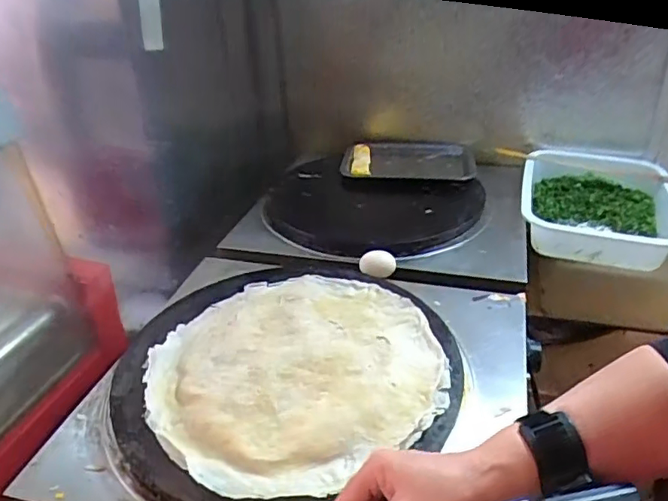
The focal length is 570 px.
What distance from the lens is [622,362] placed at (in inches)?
17.36

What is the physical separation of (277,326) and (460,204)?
0.430m

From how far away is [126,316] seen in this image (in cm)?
98.0

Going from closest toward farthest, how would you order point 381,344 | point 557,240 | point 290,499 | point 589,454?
point 589,454
point 290,499
point 381,344
point 557,240

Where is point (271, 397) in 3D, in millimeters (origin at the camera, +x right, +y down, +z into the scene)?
(-66, 154, 598)

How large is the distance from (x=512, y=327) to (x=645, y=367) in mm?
311

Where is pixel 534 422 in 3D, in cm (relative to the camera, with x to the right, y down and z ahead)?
(14.6, 12.5, 41.5)

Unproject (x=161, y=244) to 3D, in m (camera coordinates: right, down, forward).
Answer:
(-0.292, -0.011, 0.971)

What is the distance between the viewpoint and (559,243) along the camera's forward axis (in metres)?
0.897

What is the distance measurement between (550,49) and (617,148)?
0.822 ft

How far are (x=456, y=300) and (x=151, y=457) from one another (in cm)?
44.2

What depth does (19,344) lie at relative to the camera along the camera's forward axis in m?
0.659

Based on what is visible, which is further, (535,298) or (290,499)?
(535,298)

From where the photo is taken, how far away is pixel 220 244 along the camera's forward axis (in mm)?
953

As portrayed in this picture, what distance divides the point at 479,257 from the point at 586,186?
34.7 cm

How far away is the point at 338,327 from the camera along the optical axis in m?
0.689

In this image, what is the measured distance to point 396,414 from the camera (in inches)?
22.38

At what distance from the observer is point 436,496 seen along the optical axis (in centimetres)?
39.2

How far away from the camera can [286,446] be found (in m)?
0.548

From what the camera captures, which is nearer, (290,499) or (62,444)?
(290,499)

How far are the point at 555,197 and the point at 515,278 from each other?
31.3cm

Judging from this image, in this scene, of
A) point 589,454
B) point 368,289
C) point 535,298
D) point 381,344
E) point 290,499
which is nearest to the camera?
point 589,454

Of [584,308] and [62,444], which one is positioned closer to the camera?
[62,444]
